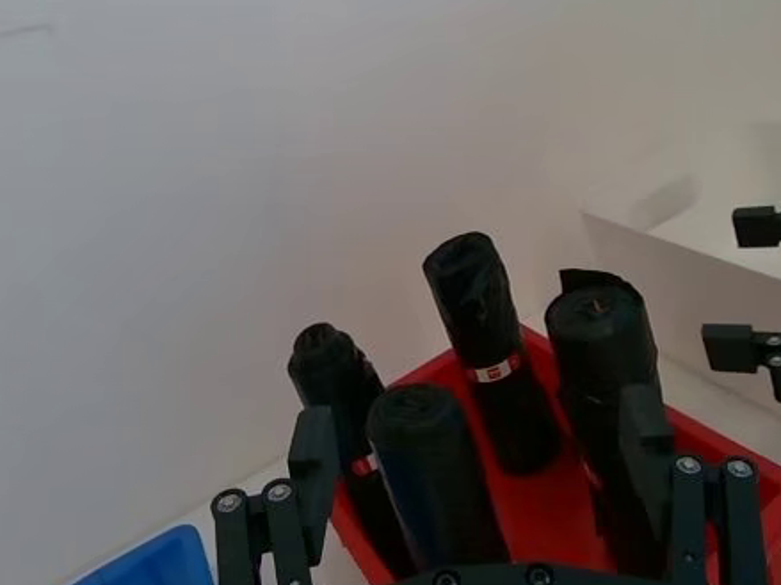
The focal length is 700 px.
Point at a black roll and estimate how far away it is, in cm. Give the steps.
Position in the image: (420, 438)
Edges: (391, 495), (479, 464)
Size in pixels = √((479 − 391)² + (495 − 464)²) = 93 px
Actual size ≈ 3.7 cm
Distance = focal length × actual size / size in pixels = 700 × 3.7 / 93 = 27.8 cm
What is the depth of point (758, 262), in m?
0.597
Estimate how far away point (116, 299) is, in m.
0.464
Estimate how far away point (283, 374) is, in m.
0.533
